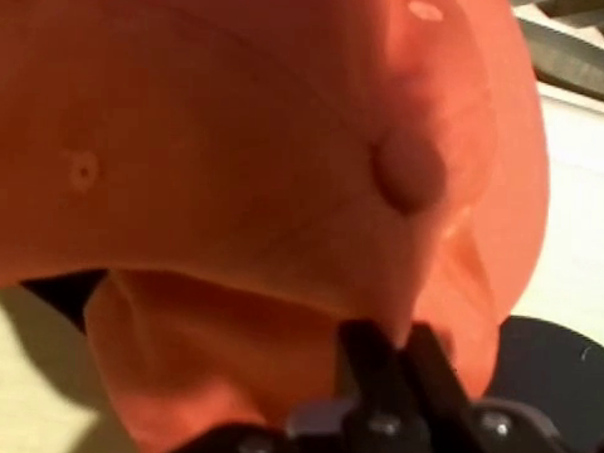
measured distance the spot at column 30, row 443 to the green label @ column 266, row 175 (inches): No green label visible
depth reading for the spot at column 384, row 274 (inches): 6
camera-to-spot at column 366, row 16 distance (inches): 7
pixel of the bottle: No bottle visible
